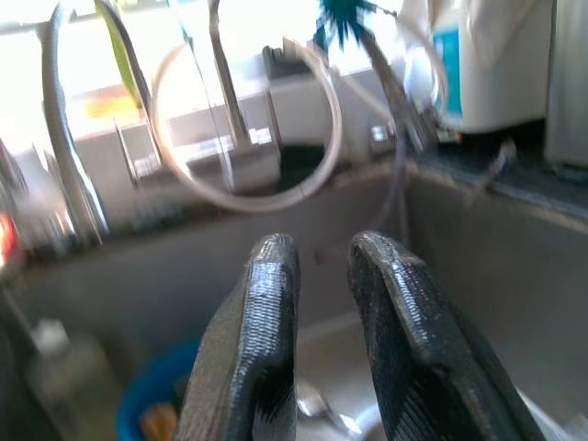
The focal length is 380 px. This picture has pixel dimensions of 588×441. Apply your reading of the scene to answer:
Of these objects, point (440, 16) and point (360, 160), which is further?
point (360, 160)

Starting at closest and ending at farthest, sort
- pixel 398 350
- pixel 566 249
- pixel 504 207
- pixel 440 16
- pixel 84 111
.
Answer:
pixel 398 350
pixel 566 249
pixel 504 207
pixel 440 16
pixel 84 111

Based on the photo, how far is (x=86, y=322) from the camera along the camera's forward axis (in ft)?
1.553

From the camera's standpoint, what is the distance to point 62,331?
413 millimetres

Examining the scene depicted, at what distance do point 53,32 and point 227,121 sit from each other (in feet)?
0.761

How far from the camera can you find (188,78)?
1.539 ft

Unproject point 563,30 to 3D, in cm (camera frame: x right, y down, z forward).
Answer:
(23.4, -16.4, 31.8)

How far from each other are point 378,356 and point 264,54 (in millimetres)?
528

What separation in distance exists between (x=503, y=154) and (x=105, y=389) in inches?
21.65

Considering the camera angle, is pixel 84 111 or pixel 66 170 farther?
pixel 84 111

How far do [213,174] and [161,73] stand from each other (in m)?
0.130

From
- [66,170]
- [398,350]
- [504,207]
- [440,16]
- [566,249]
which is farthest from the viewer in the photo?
[440,16]

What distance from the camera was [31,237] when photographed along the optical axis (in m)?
0.446

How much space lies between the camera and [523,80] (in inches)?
16.01

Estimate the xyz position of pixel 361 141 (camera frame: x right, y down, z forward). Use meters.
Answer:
(0.094, -0.110, 0.527)

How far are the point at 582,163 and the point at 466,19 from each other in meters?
0.192

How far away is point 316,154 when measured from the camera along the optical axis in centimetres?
52.2

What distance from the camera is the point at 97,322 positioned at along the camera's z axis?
47.7 cm

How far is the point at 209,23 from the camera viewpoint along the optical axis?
1.375 ft

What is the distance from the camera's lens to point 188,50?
0.434m

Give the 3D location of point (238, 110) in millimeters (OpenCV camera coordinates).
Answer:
(-72, -134, 456)

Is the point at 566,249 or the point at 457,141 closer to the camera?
the point at 566,249

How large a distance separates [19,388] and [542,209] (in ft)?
1.818
